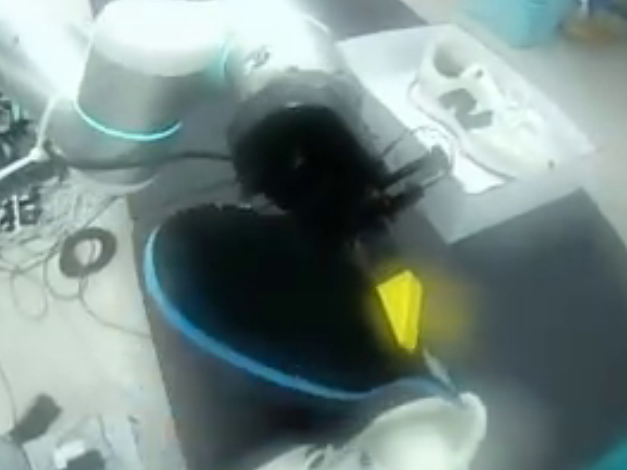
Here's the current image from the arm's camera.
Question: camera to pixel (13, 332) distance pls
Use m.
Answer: 1.41 m

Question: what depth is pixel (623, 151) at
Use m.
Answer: 2.09 m

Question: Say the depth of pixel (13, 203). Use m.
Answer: 1.69 m

